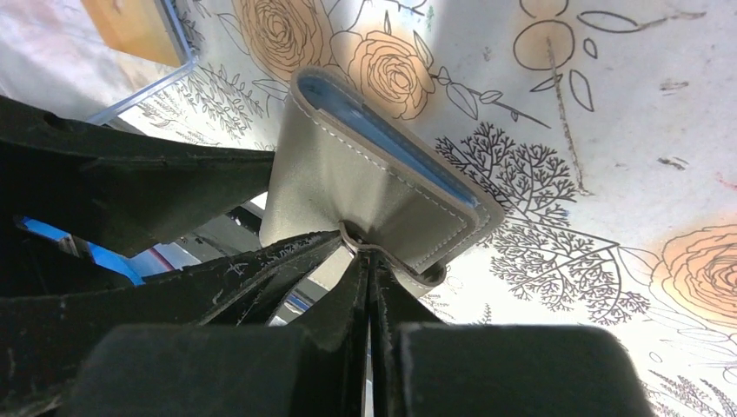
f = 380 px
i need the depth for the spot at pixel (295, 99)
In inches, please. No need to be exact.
Approx. 5 in
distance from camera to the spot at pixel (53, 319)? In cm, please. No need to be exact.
Approx. 7 cm
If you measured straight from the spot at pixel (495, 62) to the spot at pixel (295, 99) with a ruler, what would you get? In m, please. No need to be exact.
Approx. 0.06 m
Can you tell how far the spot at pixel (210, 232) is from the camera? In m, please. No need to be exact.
Approx. 0.29 m
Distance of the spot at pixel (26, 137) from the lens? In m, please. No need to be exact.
Approx. 0.09 m
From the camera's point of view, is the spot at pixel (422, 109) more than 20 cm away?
No
